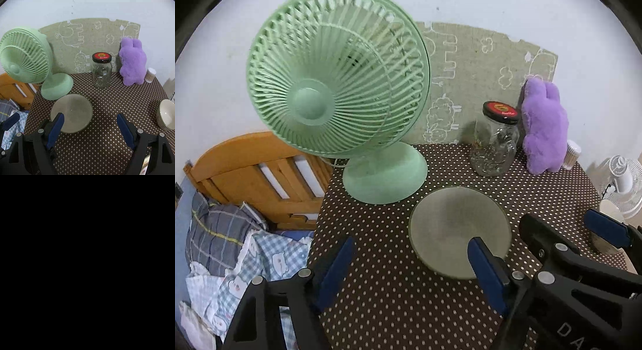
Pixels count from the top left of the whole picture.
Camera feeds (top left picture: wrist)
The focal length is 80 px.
Give me the depth of point (x=78, y=62). Use cm. No need to be exact.
Answer: 41 cm
What distance is the plate at (x=71, y=113) from the camera at? Use cm. No need to be exact.
Answer: 24 cm
I want the one farther from the camera, point (x=54, y=31) or point (x=66, y=128).
Answer: point (x=54, y=31)
